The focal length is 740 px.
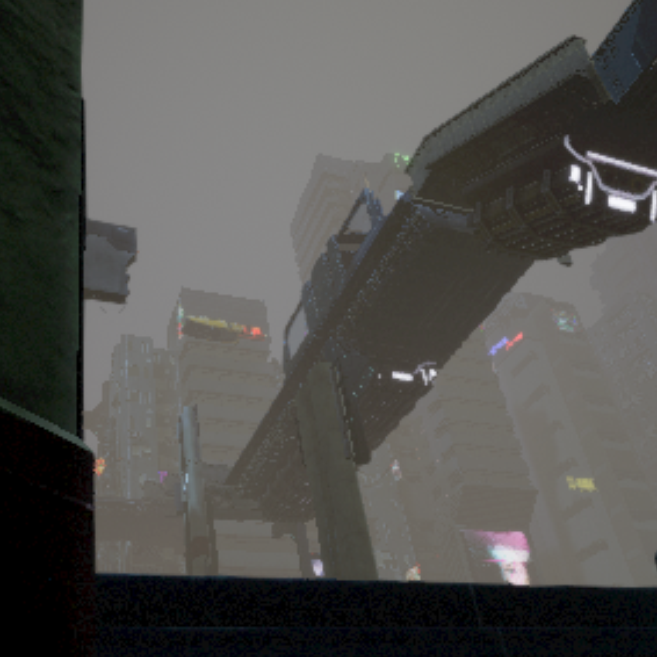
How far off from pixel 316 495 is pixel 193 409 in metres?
18.7

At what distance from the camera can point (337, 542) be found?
2125cm

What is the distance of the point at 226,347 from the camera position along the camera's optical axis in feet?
247

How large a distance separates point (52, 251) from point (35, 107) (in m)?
0.43

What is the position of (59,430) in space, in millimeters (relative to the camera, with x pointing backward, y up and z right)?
(-1350, -198, -509)

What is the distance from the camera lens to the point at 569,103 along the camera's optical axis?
1853 centimetres

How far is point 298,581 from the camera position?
439 cm

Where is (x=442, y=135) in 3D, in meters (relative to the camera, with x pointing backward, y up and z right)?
(-23.24, 5.27, 3.18)

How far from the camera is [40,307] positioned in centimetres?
150

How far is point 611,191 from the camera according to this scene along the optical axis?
19577 mm

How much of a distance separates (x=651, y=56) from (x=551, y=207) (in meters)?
4.20

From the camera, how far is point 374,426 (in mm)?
29847

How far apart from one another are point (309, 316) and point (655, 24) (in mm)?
16023

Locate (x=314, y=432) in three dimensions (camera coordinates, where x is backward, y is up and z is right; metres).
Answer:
(-24.25, -3.60, -0.50)

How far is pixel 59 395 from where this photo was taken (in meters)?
1.42

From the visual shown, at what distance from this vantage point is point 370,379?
26234 mm

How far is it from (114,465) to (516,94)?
53.3m

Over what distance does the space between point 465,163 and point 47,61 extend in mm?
20721
